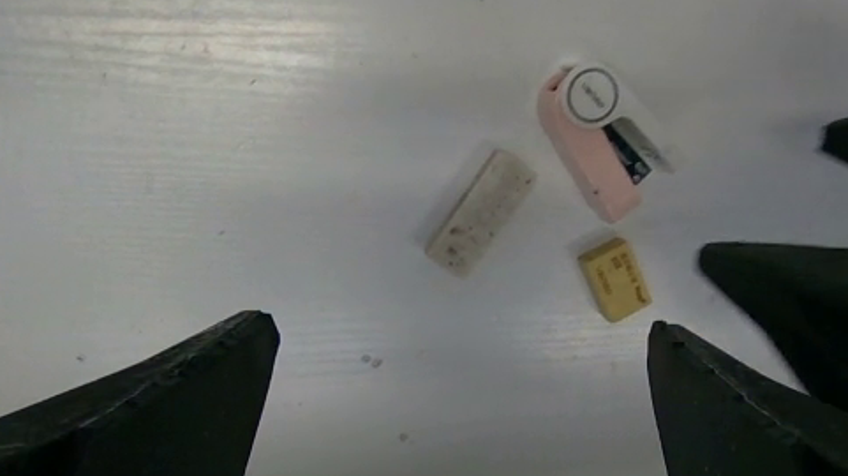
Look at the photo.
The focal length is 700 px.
Compared with the jaws, is the tan block at (616, 277) on the left or the right?
right
how far left or right do the fingers have to go to be in line with the grey block at (480, 208)
Measure in millimeters.
3 to the right
If the gripper moves 200 mm in the direction it points, is it still short of the grey block at (480, 208), or not? Answer yes or no.
no
How much does the wrist need to advance for the fingertips to be even with the tan block at (616, 277) in millimeters? Just the number.
107
